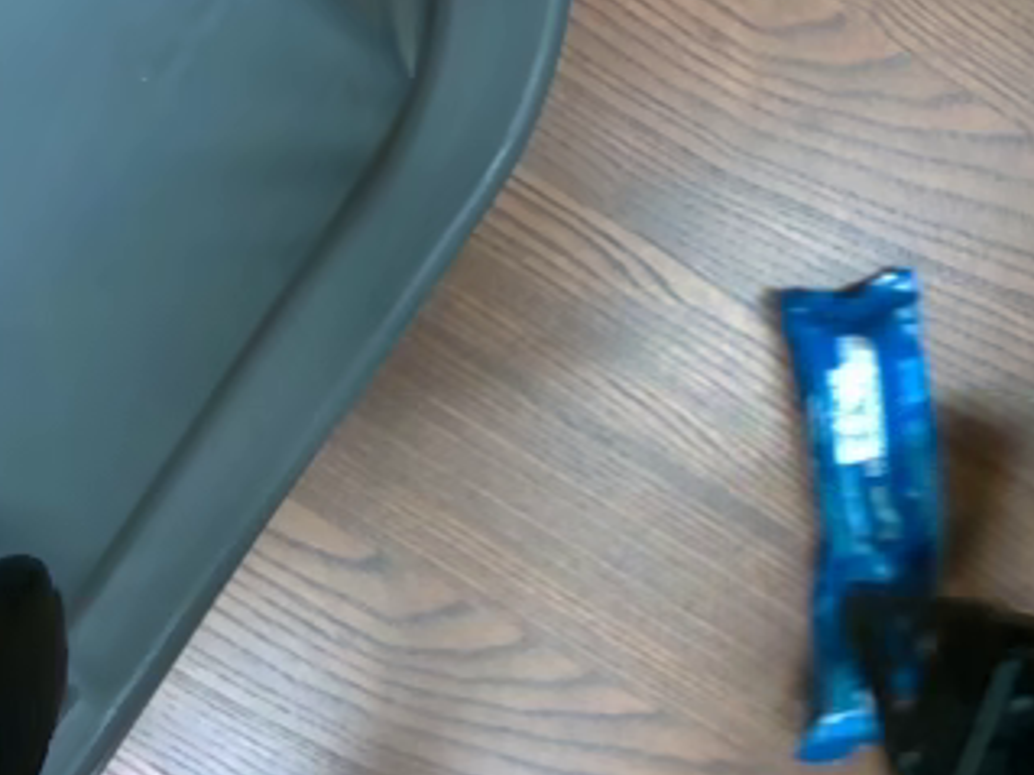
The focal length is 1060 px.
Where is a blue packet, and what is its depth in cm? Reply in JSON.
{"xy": [854, 329], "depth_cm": 41.9}
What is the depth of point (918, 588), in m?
0.42
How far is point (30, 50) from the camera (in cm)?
39.9
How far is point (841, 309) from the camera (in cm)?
42.5
